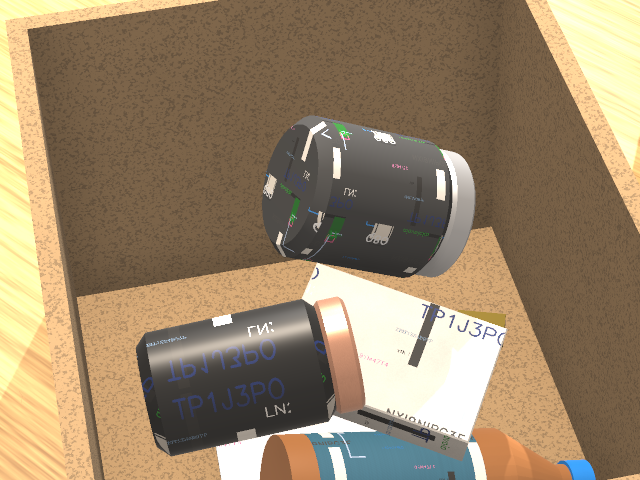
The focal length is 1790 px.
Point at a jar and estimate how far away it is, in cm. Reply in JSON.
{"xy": [367, 199], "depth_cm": 94.8}
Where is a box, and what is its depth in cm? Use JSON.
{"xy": [414, 361], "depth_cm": 95.2}
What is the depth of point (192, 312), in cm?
114.0
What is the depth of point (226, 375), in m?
0.874
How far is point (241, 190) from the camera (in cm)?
111.9
